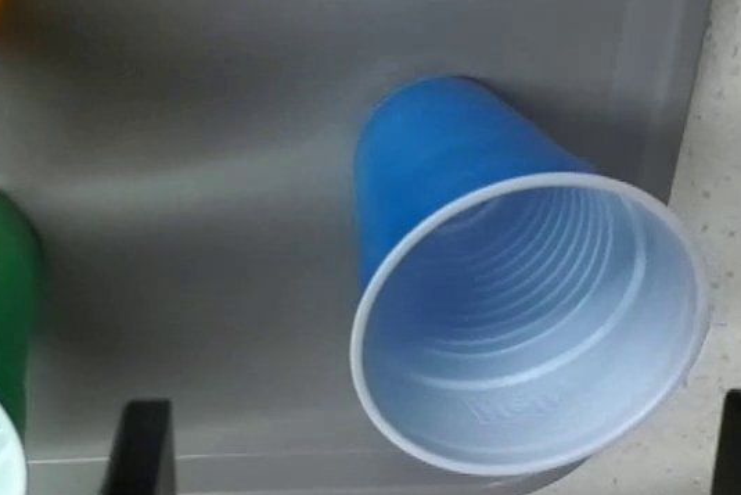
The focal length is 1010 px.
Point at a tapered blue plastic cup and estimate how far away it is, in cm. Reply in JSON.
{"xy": [532, 279], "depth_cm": 33.3}
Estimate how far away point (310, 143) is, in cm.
35.9
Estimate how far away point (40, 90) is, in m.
0.346
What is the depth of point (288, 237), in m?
0.379
